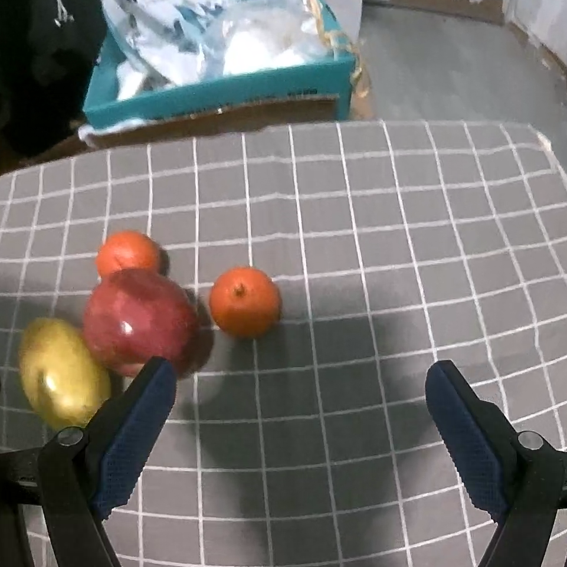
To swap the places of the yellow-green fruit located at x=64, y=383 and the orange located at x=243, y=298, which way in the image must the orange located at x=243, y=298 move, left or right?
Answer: left
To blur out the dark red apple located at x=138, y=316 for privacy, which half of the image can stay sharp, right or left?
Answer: right
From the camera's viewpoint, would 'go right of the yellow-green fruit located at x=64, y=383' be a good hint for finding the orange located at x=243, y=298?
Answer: yes
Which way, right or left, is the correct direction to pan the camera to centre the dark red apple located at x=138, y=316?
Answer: left
